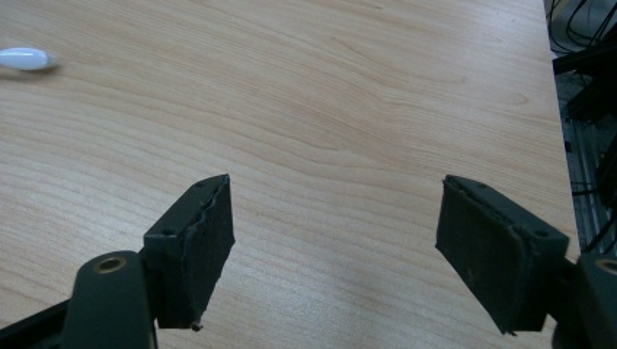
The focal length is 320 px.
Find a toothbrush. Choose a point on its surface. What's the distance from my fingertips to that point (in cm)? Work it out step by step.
Where the fingertips would meet: pixel (333, 192), depth ≈ 11.2 cm
Toothbrush: pixel (25, 58), depth ≈ 17.7 cm
Forward = object depth - fingertip depth = 17.7 - 11.2 = 6.5 cm
Right of the fingertips ≈ -16.8 cm
Down from the fingertips ≈ -7.2 cm
Distance = √(forward² + right² + down²) = √(6.5² + (-16.8)² + (-7.2)²) = 19.4 cm
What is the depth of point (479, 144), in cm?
18.5
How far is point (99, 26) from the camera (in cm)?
21.1
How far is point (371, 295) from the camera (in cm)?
13.3
